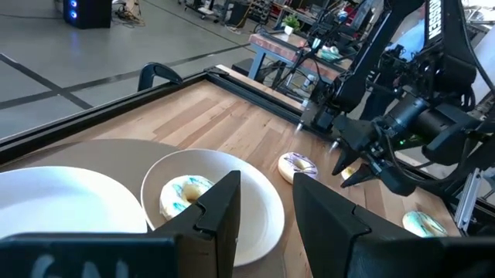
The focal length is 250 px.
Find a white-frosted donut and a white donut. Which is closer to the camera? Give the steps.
White-frosted donut: pixel (186, 188), depth ~ 33.2 cm
White donut: pixel (420, 224), depth ~ 49.3 cm
Compare the depths: 33.2 < 49.3
Answer: white-frosted donut
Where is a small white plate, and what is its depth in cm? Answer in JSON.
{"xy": [57, 199], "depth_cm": 29.2}
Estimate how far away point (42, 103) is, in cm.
182.6
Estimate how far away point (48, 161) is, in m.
0.337
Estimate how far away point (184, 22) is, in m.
5.266
